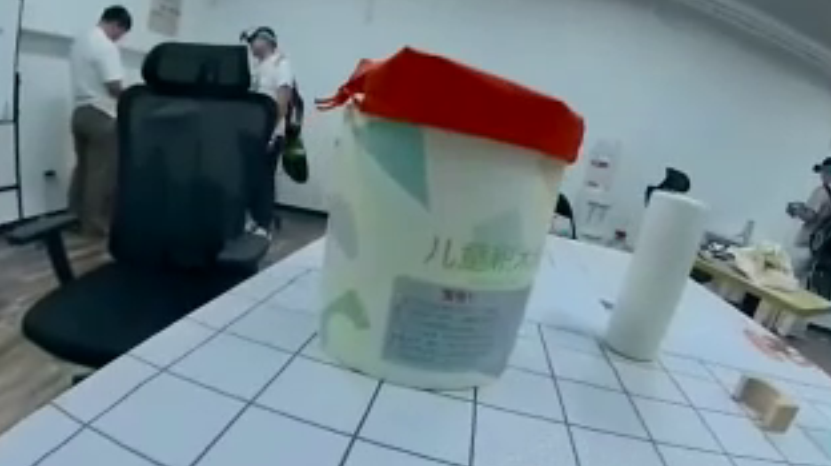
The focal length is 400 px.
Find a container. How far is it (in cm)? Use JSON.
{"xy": [454, 155], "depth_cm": 22.9}
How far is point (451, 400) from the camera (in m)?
0.275
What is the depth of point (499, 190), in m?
0.238
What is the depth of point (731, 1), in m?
2.445
